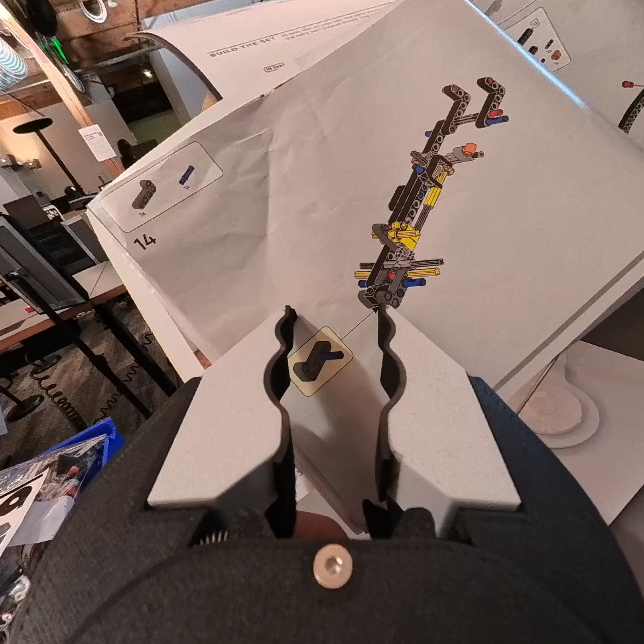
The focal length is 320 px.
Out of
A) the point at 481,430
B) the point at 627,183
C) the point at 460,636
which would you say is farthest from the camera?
the point at 627,183

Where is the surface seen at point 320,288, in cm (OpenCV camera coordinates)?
(0.0, -1.5, 15.2)

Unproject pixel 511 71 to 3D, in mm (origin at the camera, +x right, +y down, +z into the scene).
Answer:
(99, -129, 172)

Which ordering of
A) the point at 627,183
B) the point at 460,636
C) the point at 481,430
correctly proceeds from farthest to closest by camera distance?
1. the point at 627,183
2. the point at 481,430
3. the point at 460,636

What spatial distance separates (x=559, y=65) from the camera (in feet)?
0.72

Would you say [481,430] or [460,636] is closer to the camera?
[460,636]

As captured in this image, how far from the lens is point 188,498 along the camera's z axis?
6.1cm

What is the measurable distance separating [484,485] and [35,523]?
301 millimetres

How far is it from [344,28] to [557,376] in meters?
0.35

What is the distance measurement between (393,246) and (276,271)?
0.06m

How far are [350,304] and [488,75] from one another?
14.2 centimetres

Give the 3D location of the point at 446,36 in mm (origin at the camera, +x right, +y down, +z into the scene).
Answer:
(68, -153, 181)

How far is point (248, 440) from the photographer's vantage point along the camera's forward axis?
73 millimetres

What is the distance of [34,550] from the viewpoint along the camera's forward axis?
0.20m

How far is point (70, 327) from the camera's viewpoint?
1.23 meters

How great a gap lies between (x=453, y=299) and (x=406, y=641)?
0.426 ft

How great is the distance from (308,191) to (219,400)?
11.8 cm

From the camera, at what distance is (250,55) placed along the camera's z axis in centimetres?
20.5

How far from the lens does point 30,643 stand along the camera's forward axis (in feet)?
0.14

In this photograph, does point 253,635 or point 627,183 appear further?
point 627,183

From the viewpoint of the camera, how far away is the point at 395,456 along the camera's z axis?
0.222ft

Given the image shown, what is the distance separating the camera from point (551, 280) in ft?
0.47

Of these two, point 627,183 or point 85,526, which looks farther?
point 627,183
